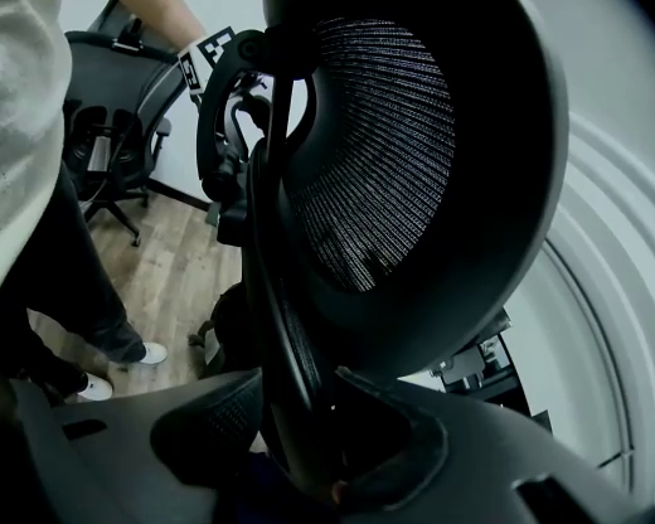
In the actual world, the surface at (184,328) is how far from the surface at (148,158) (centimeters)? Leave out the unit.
88.1
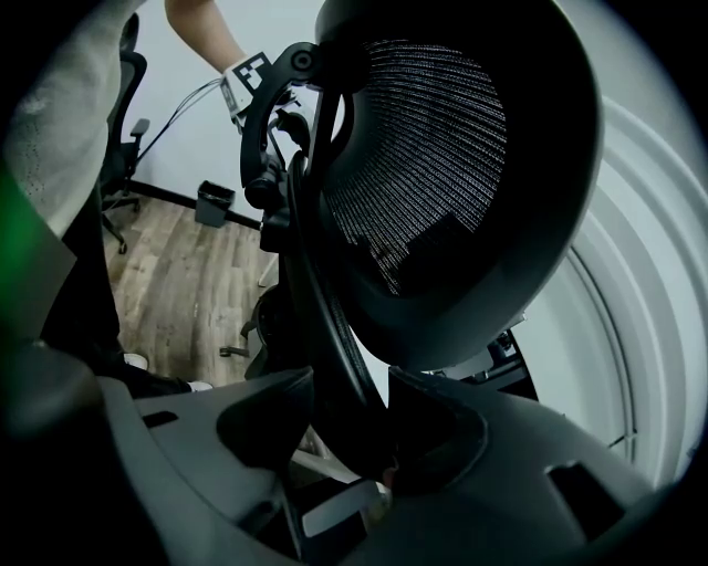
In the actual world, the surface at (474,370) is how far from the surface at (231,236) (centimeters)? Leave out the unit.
185.9
